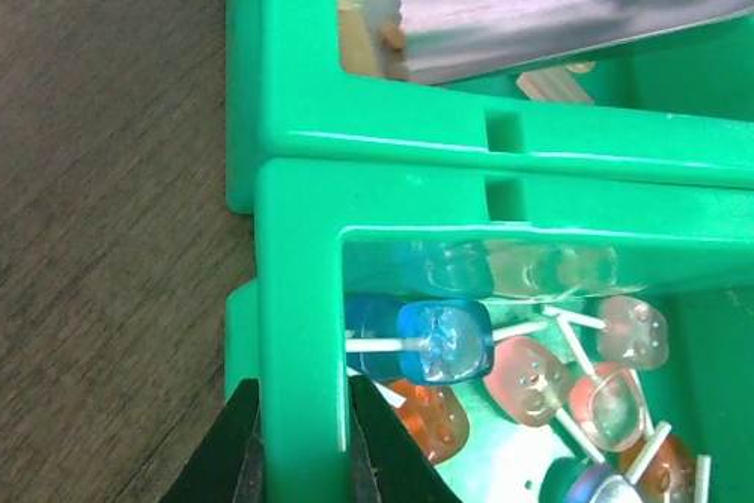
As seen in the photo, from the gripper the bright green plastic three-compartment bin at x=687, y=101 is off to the right.
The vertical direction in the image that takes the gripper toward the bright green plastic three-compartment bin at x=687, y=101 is up.
